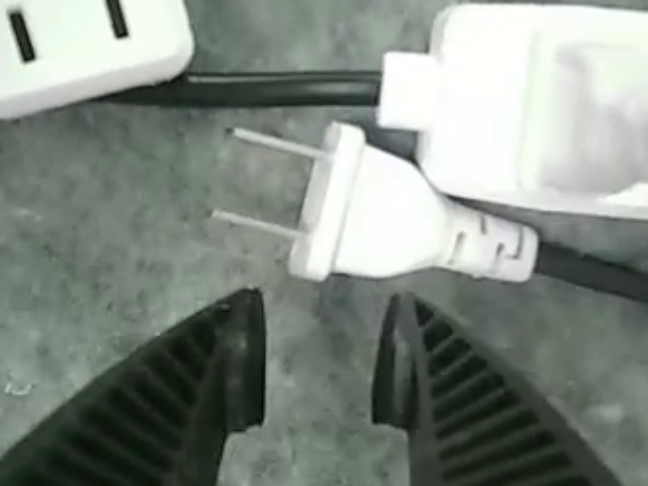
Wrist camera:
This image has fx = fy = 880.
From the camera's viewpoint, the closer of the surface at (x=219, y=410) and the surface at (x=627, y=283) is the surface at (x=219, y=410).
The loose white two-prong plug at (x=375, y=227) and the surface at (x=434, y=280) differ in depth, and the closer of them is the loose white two-prong plug at (x=375, y=227).
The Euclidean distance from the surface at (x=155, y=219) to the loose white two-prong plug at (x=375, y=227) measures 3.7 cm.
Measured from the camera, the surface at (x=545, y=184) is 12.0 cm away.
